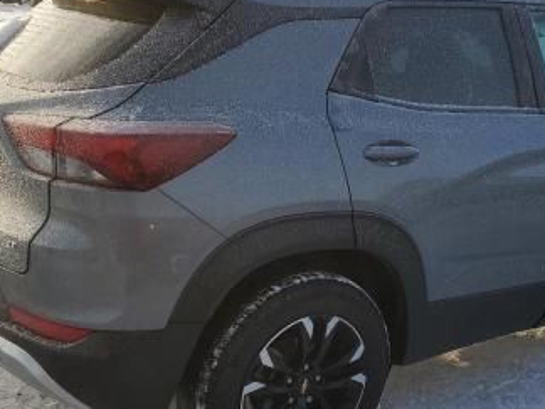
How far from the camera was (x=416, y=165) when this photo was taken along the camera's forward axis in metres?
2.79

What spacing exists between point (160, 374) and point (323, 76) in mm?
1082

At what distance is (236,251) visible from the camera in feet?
8.17

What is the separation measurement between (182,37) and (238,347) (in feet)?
3.20

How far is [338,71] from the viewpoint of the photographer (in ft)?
8.96

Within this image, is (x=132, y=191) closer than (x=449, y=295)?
Yes

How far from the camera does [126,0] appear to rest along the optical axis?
2.74m

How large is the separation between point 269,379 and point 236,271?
0.42 meters

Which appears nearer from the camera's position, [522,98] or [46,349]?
[46,349]

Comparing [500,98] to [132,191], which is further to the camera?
[500,98]

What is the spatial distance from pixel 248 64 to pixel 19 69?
80 centimetres

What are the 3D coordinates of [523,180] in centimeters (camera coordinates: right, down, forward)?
(97, -9, 309)

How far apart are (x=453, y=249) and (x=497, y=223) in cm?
23

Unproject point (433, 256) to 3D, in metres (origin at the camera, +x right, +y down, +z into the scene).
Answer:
(0.58, 0.19, 2.92)

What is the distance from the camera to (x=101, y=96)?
2475 mm

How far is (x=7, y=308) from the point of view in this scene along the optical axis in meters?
2.57

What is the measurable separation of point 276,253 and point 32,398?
1.43 meters

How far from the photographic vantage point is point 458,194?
114 inches

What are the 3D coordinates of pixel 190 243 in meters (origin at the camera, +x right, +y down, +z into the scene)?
(-0.24, 0.11, 2.42)

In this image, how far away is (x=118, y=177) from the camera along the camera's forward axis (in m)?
2.34

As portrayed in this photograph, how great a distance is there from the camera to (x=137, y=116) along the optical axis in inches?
94.4
